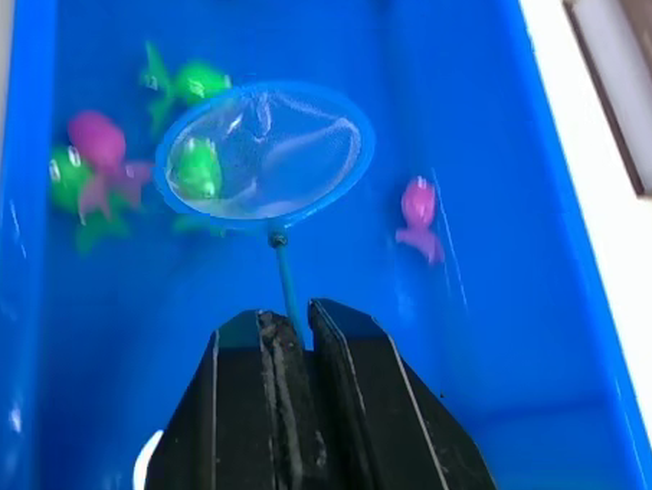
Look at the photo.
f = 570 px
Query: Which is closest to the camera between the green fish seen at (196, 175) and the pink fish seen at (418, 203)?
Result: Should be the green fish.
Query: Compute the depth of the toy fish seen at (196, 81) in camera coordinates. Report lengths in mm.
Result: The depth is 222 millimeters.
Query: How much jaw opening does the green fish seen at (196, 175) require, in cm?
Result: I'd say 1.4 centimeters.
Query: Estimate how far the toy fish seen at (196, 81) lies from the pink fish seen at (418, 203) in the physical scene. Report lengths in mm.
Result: It's about 109 millimeters.
